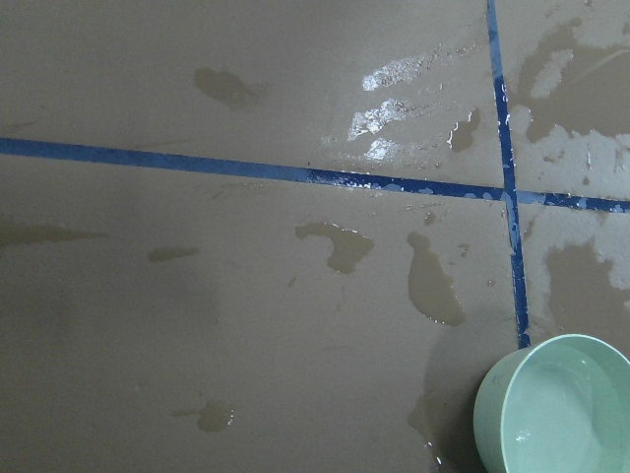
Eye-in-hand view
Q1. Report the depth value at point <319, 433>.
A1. 10.8 inches

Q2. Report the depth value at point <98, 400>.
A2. 9.7 inches

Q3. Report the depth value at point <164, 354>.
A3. 10.2 inches

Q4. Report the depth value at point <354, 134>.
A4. 12.6 inches

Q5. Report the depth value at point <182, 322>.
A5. 10.4 inches

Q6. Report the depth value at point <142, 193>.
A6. 10.7 inches

